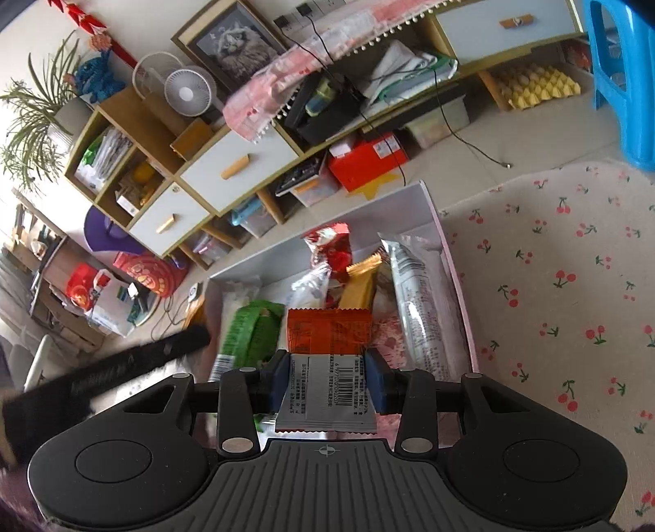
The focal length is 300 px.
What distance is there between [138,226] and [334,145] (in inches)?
32.29

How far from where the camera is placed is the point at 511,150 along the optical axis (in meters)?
0.66

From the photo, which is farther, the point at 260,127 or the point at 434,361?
the point at 260,127

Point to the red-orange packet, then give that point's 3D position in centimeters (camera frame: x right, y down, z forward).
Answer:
[328, 356], at (0.0, 3.2, 12.9)

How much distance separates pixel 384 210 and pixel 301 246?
0.09 m

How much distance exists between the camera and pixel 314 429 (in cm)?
11.5

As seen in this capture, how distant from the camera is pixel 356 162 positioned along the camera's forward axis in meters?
0.88

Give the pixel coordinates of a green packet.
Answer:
(249,332)

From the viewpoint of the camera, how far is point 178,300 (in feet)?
4.29

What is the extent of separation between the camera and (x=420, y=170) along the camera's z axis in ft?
2.69

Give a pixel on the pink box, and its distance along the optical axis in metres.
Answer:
[459,287], 0.156 metres

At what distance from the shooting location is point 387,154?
852 mm

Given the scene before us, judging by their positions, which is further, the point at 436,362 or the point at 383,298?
the point at 383,298

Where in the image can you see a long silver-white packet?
[414, 303]

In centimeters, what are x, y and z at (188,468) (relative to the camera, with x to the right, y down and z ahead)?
(-2.7, 3.6, 4.6)

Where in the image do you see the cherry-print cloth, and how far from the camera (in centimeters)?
(573, 287), 15.1 centimeters

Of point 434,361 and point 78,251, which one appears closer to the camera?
point 434,361

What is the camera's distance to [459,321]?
0.16m

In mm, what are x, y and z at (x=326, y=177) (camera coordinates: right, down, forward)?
(-7, -341, 953)

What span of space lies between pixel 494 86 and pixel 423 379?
979 mm

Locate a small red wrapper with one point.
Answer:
(332, 246)

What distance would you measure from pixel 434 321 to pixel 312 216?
35.35 inches

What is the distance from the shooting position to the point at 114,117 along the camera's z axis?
0.70 m
